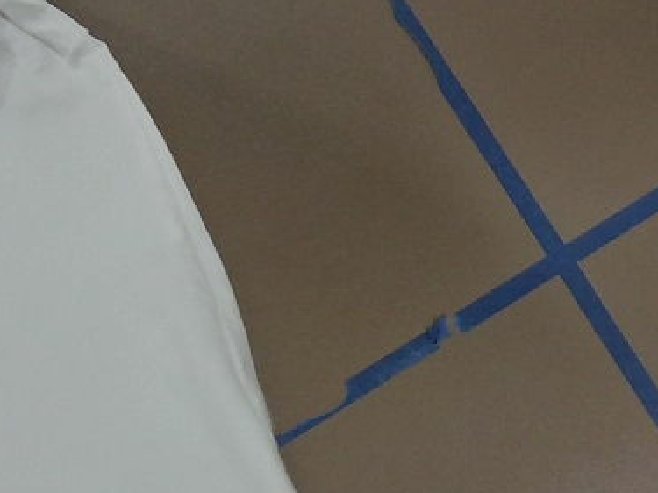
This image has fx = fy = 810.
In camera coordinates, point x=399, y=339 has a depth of 380 millimeters.
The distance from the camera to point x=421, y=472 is 374 millimeters.
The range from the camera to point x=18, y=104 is 364 millimeters.
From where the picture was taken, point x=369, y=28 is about 394 millimeters away.
